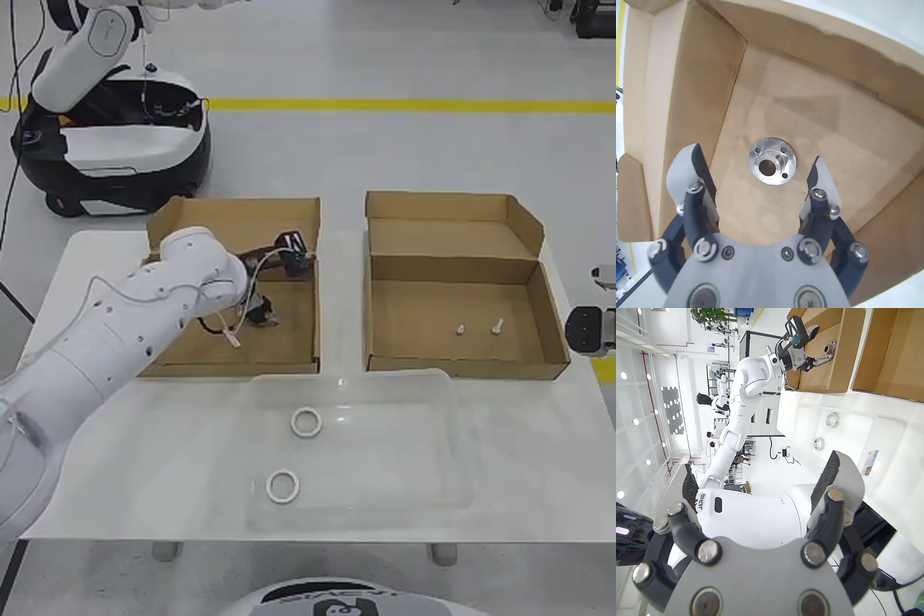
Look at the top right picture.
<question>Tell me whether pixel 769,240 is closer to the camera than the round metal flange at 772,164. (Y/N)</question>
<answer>N</answer>
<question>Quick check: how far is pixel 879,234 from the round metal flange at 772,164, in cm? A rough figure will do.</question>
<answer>Looks like 12 centimetres.</answer>
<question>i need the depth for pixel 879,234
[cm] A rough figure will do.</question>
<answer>Close to 14 centimetres.</answer>
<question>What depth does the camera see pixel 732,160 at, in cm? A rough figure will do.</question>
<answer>Roughly 18 centimetres from the viewpoint.</answer>
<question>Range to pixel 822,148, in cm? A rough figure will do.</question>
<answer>Roughly 15 centimetres from the viewpoint.</answer>
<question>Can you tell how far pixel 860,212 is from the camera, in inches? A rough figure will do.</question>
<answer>Close to 6 inches.</answer>
